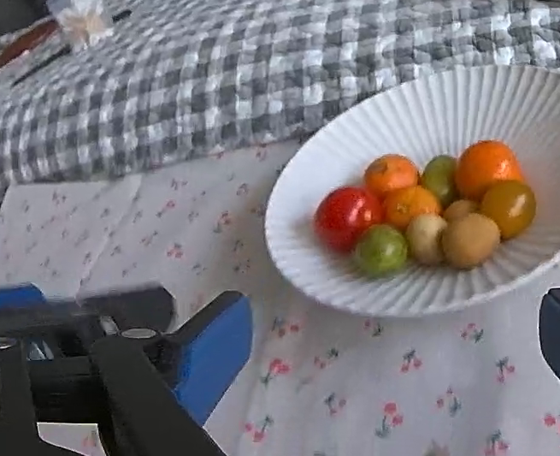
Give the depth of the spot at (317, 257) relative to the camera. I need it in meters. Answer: roughly 0.359m
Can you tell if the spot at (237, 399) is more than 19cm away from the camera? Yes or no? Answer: yes
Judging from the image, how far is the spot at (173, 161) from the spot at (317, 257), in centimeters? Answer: roughly 25.0cm
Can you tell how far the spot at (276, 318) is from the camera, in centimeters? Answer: roughly 37.9cm
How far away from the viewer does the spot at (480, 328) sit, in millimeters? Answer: roughly 309mm
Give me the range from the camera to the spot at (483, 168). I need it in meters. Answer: roughly 0.341m
